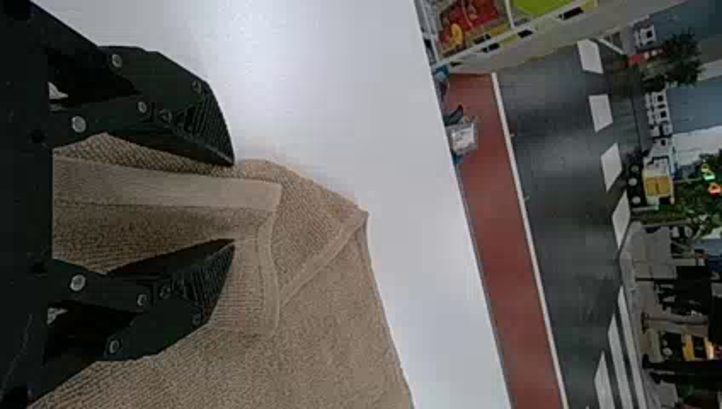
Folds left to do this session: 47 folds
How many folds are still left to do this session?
There are 47 folds left to do this session.
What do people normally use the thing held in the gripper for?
Drying or wiping things
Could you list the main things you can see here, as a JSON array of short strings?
["black gripper", "brown towel", "white table", "dark floor with white stripes", "reddish strip on the floor", "shelf with colourful items", "green plants"]
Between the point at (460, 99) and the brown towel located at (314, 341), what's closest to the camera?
brown towel located at (314, 341)
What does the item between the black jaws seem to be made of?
It seems to be made of a soft, textured woven fabric.
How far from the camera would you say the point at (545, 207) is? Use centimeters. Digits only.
325
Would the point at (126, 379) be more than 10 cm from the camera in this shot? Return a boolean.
True
